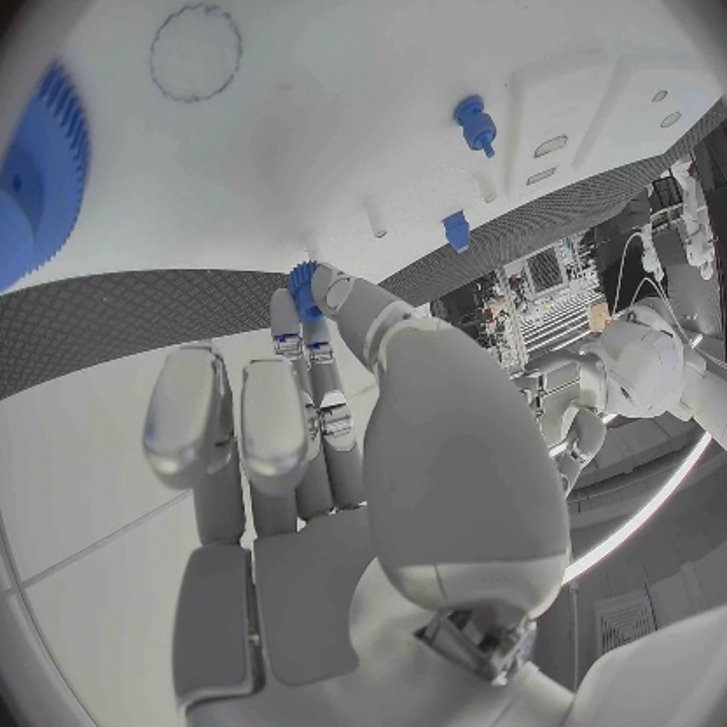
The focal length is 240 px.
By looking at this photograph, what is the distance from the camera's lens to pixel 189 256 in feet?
0.317

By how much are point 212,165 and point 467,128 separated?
0.330 feet

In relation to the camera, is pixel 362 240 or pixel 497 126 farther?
pixel 362 240

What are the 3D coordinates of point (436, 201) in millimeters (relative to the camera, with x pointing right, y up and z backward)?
(51, 93, -149)

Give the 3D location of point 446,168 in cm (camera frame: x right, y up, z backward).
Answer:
(4.8, 9.2, -11.6)

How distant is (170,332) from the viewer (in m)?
0.158

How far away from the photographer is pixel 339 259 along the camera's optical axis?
18.5 centimetres

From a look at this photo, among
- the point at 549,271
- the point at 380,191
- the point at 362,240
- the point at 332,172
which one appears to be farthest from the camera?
the point at 549,271

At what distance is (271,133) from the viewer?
0.064m

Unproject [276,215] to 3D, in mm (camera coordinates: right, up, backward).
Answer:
(-44, 59, -106)

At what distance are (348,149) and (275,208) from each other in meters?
0.042

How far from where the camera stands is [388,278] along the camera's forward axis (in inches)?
11.60

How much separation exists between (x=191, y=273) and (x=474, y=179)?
0.184 meters

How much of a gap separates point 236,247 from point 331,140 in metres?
0.069

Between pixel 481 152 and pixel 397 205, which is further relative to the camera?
pixel 397 205

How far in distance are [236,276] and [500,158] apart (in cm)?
17.8

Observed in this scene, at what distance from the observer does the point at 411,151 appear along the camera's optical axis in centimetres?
9.7

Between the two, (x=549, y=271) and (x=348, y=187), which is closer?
(x=348, y=187)

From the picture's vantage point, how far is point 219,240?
100 mm

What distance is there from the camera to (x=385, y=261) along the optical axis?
0.753 ft

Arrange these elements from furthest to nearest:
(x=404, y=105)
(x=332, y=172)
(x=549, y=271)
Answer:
(x=549, y=271) → (x=332, y=172) → (x=404, y=105)

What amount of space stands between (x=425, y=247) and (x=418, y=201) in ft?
0.298

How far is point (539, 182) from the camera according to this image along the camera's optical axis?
0.137 m
